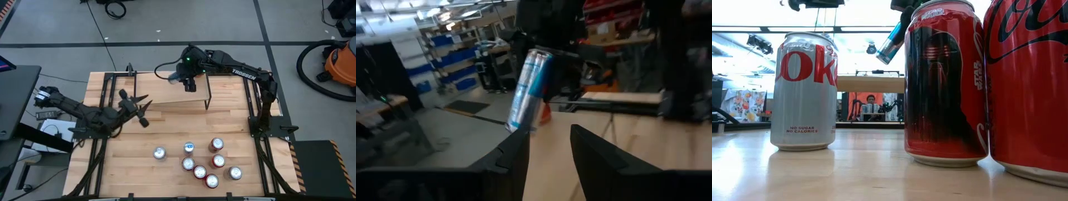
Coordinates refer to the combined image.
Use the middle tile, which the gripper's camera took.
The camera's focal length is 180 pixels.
Q: how far left or right do the fingers have to go to be in line with the held can at (527, 88)
Use a full sentence.
A: The left/right gap between the gripper fingers and the held can at (527, 88) measures 23 millimetres left.
Q: How far does the hand need to go straight ahead to be even with the held can at (527, 88)? Use a full sentence.
A: Along the tool axis, the held can at (527, 88) sits beyond the tool tip by 167 millimetres.
